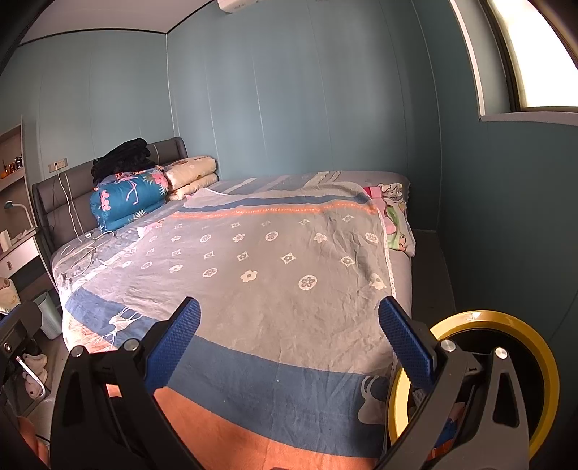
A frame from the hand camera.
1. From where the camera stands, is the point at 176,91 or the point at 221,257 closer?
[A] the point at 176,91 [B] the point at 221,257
[B]
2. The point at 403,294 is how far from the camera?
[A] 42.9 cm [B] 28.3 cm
[A]
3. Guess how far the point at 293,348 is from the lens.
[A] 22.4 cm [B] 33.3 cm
[B]
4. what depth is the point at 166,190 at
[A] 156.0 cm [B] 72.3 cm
[A]
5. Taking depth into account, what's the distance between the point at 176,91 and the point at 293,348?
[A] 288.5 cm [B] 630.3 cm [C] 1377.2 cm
[A]
